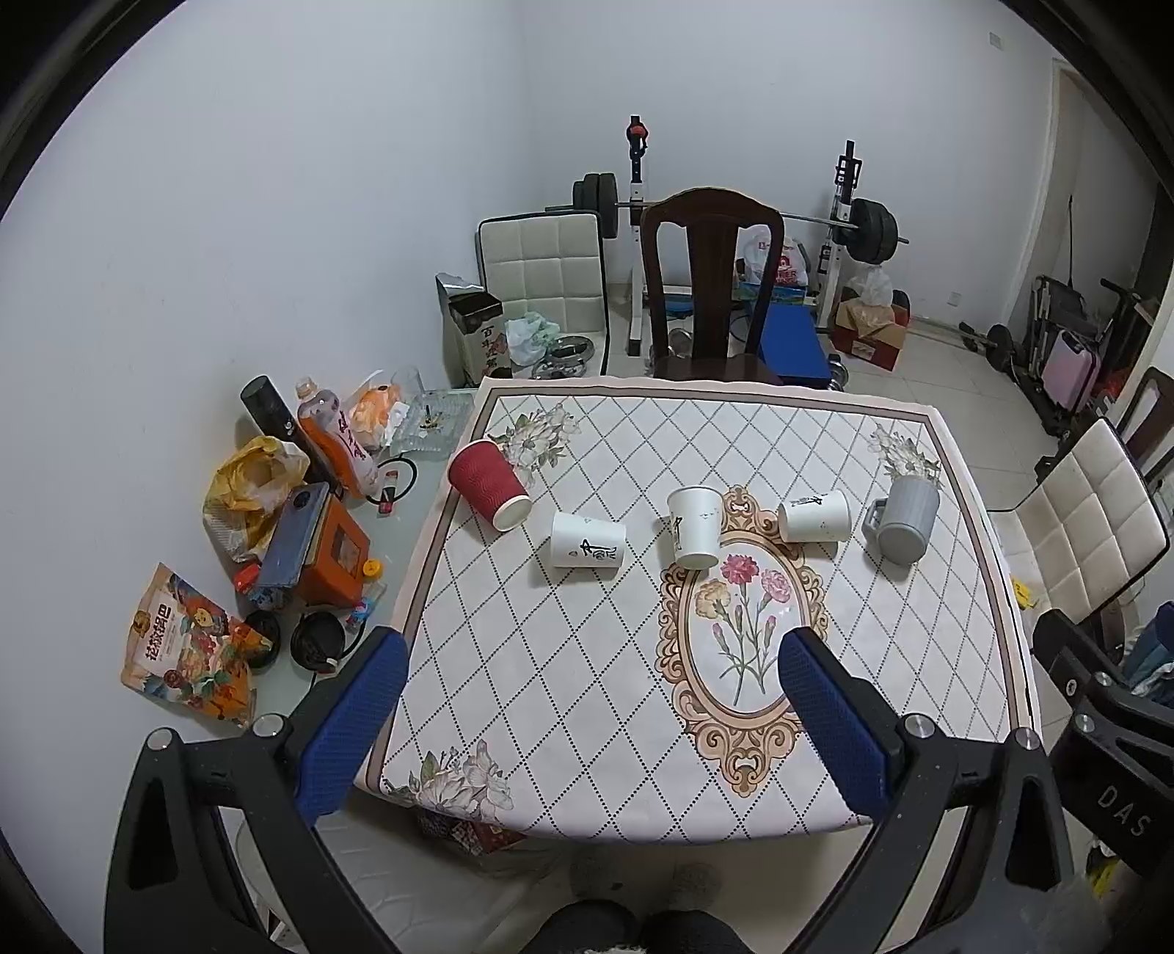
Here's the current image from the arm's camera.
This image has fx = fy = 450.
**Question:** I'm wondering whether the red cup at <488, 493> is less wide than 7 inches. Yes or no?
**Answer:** Yes

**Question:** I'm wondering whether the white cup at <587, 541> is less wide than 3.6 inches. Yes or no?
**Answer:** Yes

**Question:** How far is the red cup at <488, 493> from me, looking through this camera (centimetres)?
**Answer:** About 58.4 centimetres

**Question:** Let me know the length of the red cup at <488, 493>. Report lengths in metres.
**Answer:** About 0.129 metres

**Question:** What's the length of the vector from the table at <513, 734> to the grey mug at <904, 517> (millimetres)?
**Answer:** About 553 millimetres

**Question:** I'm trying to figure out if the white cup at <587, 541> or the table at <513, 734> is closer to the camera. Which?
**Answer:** The table

